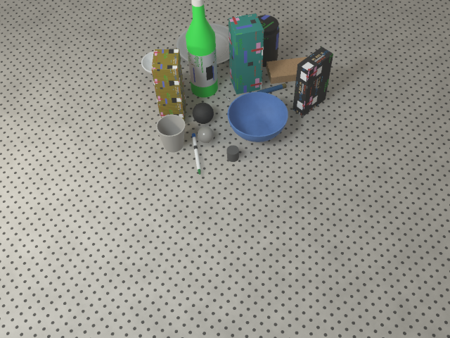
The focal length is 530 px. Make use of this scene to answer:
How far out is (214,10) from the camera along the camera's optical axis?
1726mm

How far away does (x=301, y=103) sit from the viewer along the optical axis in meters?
1.41

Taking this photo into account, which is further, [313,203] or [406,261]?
[313,203]

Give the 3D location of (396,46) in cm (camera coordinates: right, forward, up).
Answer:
(51.4, 160.1, 36.8)

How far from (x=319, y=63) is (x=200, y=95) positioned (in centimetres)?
34.9

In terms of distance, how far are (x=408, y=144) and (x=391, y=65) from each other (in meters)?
0.30

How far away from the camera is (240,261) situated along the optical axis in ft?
3.89

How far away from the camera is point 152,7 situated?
5.726 ft

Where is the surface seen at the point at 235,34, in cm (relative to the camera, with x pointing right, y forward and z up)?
(2.7, 133.1, 33.6)

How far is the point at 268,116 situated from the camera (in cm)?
143.1

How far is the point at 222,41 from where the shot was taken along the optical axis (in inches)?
64.14

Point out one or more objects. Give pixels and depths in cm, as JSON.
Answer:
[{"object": "marker", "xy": [273, 88], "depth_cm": 149.0}, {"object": "bowl", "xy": [257, 116], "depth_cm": 143.7}]

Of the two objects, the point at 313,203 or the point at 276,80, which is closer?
the point at 313,203

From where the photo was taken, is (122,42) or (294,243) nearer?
(294,243)

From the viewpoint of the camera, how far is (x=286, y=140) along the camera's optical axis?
1.39 m

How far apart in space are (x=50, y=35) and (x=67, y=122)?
1.260 ft

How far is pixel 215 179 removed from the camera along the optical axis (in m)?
1.32

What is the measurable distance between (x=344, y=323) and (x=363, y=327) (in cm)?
4.0
